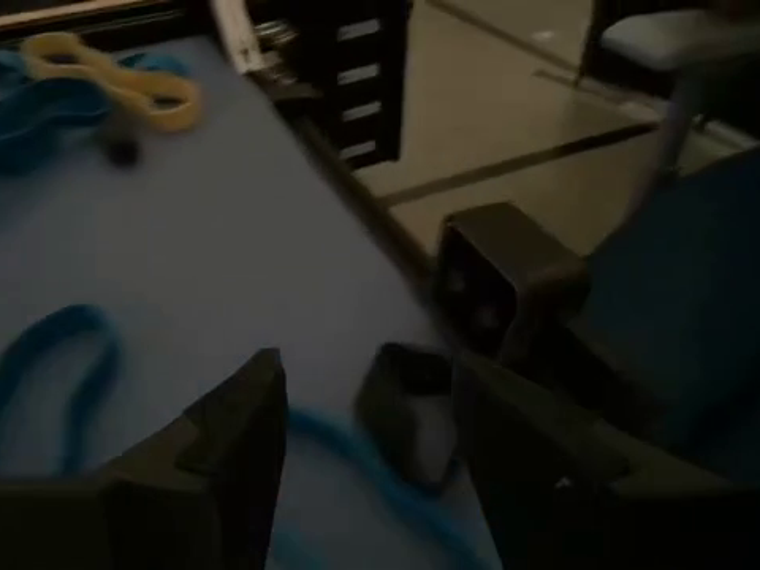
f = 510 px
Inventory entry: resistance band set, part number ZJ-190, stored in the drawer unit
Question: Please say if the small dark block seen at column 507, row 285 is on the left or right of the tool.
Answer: right

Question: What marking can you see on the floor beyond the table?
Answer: A dark stripe runs across the pale floor.

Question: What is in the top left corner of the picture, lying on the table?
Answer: There are looped bands there, some blue and one yellow.

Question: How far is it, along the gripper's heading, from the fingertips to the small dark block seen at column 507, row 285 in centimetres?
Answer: 5.6cm

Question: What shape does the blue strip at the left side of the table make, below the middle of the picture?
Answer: An upside-down U, like an arch

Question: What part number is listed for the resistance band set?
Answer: ZJ-190

